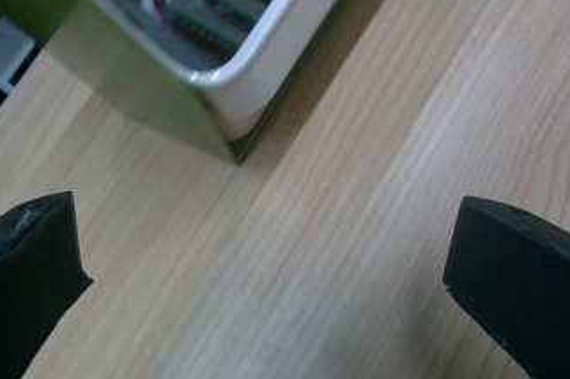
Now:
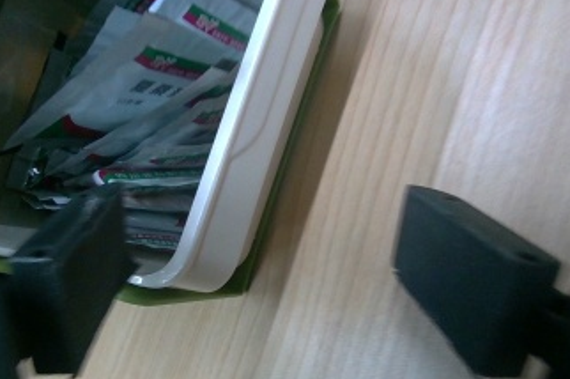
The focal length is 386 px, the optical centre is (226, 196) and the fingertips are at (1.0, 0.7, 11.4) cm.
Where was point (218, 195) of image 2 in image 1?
[283, 19]
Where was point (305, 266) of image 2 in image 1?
[304, 145]
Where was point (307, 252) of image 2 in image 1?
[308, 134]
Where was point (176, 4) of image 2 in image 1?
out of view
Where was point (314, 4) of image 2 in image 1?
out of view
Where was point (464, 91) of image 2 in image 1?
[477, 22]
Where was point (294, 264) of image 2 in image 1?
[294, 143]
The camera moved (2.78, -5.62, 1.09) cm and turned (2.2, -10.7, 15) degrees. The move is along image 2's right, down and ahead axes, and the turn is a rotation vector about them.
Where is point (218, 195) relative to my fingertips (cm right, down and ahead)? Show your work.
Match in image 1: (283, 19)
Lens distortion: small
With the camera's turn undone = (283, 19) rotated by (-2.2, 10.7, -15) degrees = (309, 13)
Parallax in y = 13 − 195 = -182 px
Pixels from centre = 13 − 196 = -183 px
Depth = (focal length × move down − pixels from centre × move ahead) ÷ parallax = (386 × (-5.62) − (-183) × 1.09) ÷ (-182) = (-2169.32 − (-199.47)) ÷ (-182) = -1969.85 ÷ (-182) = 10.8 cm
Right of the camera = (x − centre x) × depth ÷ focal length = (218 − 226) × 10.8 ÷ 386 = -0.2 cm
Down from the camera = (y − centre y) × depth ÷ focal length = (195 − 196) × 10.8 ÷ 386 = 0.0 cm
Offset = (right, down, depth) − fingertips = (-0.2, 0.0, 10.8) − (1.0, 0.7, 11.4) = (-1.2, -0.7, -0.6) cm
Between the fingers? yes
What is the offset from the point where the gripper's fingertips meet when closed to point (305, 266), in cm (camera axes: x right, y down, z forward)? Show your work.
Match in image 1: (304, 145)
Lens distortion: small
With the camera's turn undone = (304, 145) rotated by (-2.2, 10.7, -15) degrees = (366, 129)
Parallax in y = 129 − 266 = -137 px
Pixels from centre = 129 − 196 = -67 px
Depth = (focal length × move down − pixels from centre × move ahead) ÷ parallax = (386 × (-5.62) − (-67) × 1.09) ÷ (-137) = (-2169.32 − (-73.03)) ÷ (-137) = -2096.29 ÷ (-137) = 15.3 cm
Right of the camera = (x − centre x) × depth ÷ focal length = (305 − 226) × 15.3 ÷ 386 = 3.1 cm
Down from the camera = (y − centre y) × depth ÷ focal length = (266 − 196) × 15.3 ÷ 386 = 2.8 cm
Offset = (right, down, depth) − fingertips = (3.1, 2.8, 15.3) − (1.0, 0.7, 11.4) = (2.1, 2.1, 3.9) cm
Between the fingers? no
